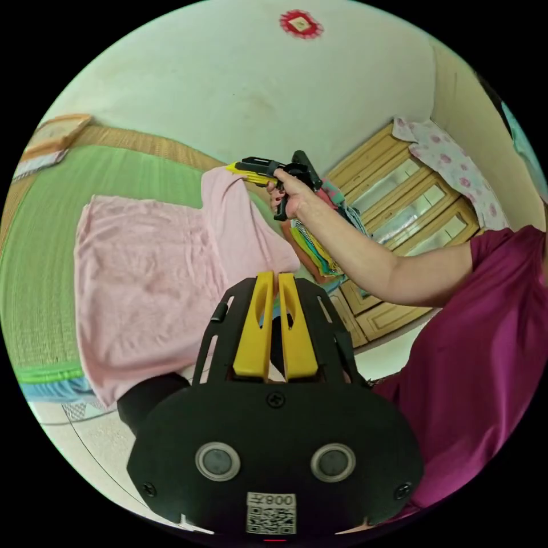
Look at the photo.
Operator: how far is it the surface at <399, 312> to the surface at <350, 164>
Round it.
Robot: My estimate is 7 feet.
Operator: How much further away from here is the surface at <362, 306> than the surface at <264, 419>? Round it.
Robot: Around 7 feet deeper.
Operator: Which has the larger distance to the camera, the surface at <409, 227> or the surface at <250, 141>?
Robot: That would be the surface at <409, 227>.
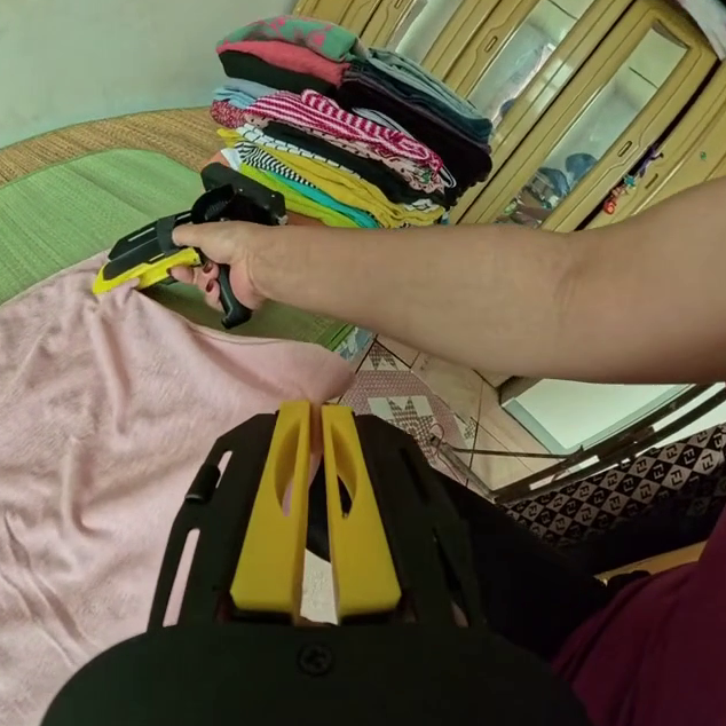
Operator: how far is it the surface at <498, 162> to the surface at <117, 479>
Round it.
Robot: My estimate is 7 feet.
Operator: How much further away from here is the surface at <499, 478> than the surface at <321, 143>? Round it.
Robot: Around 4 feet deeper.
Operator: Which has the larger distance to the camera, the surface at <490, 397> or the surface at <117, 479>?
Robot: That would be the surface at <490, 397>.
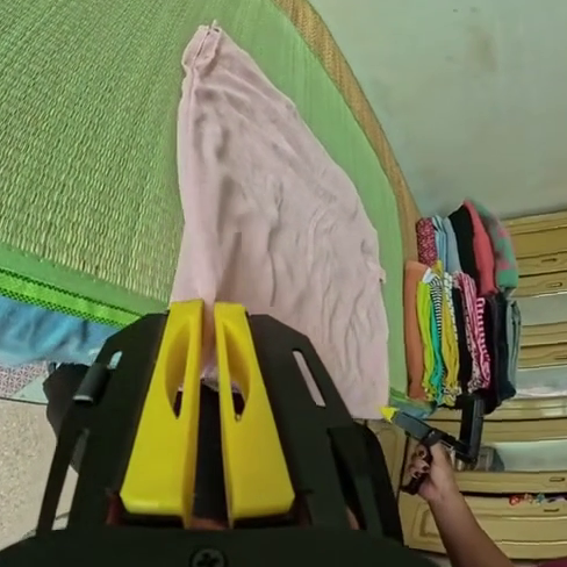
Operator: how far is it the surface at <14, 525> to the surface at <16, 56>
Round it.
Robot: My estimate is 4 feet.
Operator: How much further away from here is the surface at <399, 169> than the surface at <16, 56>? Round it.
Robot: Around 6 feet deeper.
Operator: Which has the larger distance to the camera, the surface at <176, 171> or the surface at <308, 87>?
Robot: That would be the surface at <308, 87>.
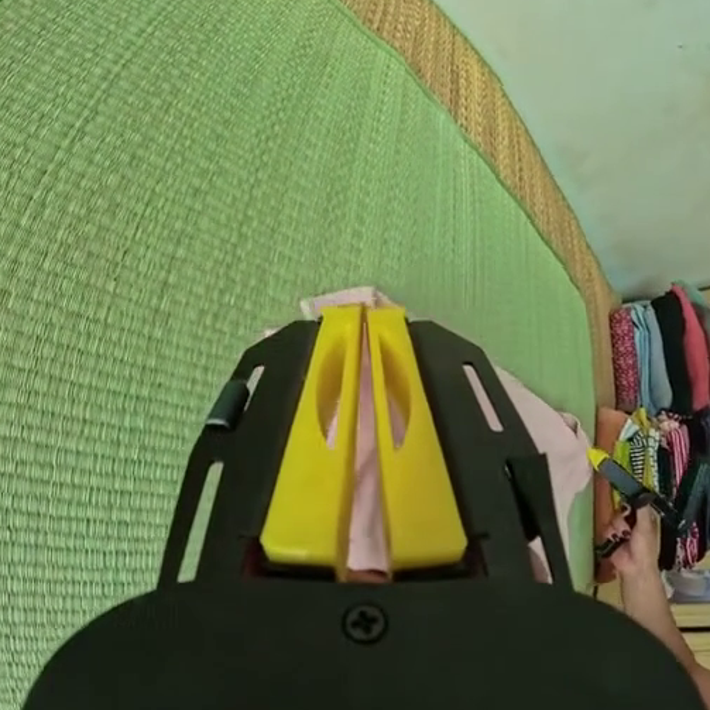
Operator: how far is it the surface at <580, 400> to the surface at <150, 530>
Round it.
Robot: My estimate is 4 feet.
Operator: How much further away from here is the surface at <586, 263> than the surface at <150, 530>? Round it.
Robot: Around 4 feet deeper.
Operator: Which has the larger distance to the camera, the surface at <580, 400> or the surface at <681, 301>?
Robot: That would be the surface at <681, 301>.
